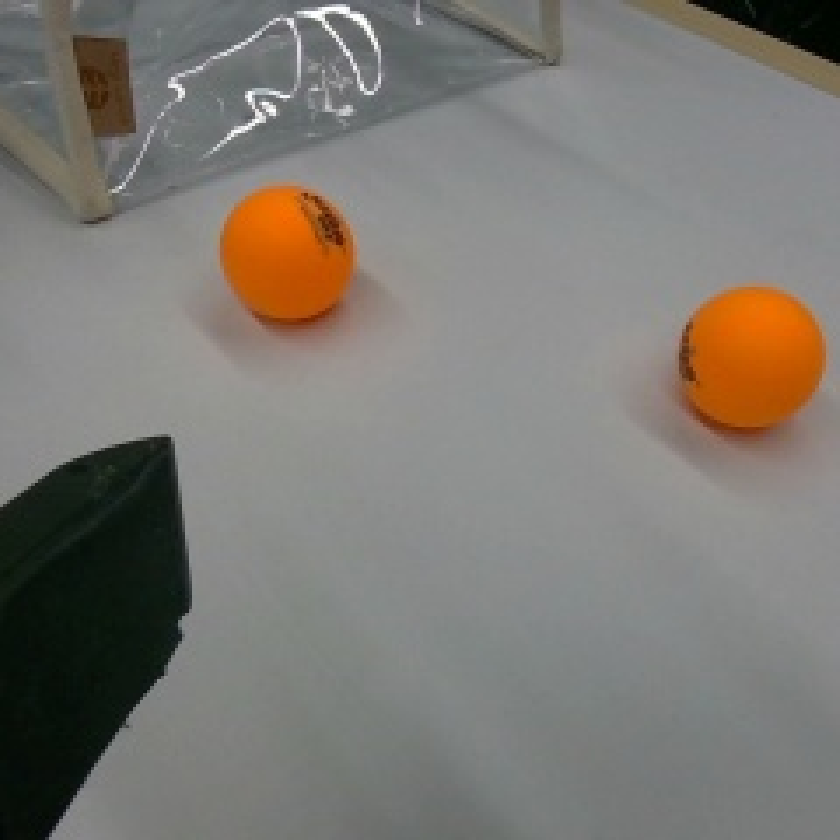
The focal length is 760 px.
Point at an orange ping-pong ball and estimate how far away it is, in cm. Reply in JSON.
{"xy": [754, 337], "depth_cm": 20.2}
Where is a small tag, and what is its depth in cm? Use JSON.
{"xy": [99, 54], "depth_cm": 25.4}
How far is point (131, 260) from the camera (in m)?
0.26
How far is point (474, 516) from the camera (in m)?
0.20
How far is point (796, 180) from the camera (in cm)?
33.2
